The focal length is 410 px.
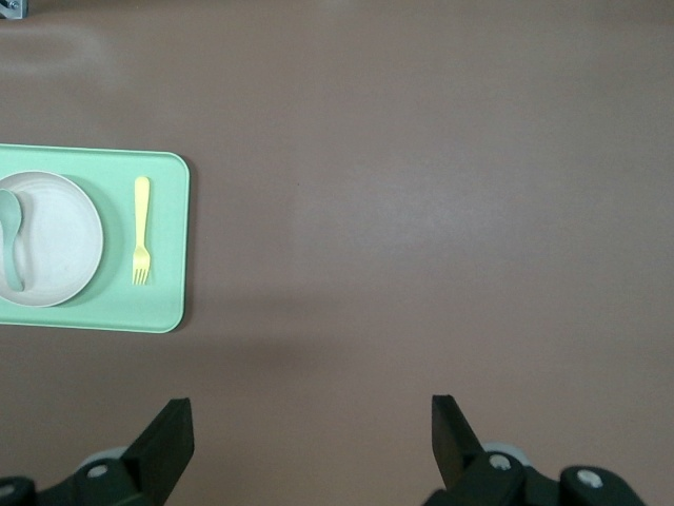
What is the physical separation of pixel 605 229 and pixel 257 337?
534mm

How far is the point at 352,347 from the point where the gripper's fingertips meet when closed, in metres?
0.45

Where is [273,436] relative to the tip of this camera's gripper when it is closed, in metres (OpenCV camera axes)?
(-0.089, 0.213, 0.444)

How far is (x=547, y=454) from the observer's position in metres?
0.60

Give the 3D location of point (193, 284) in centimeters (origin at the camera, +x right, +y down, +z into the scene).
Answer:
(-21.8, 4.4, 60.5)

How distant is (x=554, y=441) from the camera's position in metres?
0.60

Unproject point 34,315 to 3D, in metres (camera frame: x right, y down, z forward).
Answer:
(-0.459, 0.092, 0.606)

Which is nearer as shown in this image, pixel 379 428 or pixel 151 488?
pixel 151 488

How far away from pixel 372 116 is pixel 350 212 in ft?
0.47

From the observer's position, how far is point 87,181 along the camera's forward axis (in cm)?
60.1

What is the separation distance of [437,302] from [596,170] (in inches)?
11.82

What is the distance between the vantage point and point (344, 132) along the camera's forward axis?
0.59m

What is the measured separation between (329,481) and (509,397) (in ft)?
0.97

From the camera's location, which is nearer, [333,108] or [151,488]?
[151,488]

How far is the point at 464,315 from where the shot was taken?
597 millimetres

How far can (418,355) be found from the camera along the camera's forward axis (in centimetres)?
60.0

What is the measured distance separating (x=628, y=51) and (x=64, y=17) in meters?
0.83

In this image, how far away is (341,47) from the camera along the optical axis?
1.944ft

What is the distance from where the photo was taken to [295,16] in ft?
1.95

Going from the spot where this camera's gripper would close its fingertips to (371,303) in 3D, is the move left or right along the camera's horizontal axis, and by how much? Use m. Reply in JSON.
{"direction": "right", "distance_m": 0.057}

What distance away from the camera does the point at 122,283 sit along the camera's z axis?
1.980 ft

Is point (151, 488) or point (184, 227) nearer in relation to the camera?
point (151, 488)

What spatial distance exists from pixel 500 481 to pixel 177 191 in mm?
593

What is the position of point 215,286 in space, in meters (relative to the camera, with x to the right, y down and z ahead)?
(-0.184, 0.047, 0.605)

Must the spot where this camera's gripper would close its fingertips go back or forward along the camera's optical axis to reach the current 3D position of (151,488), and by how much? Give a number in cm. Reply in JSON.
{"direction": "back", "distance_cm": 4.8}
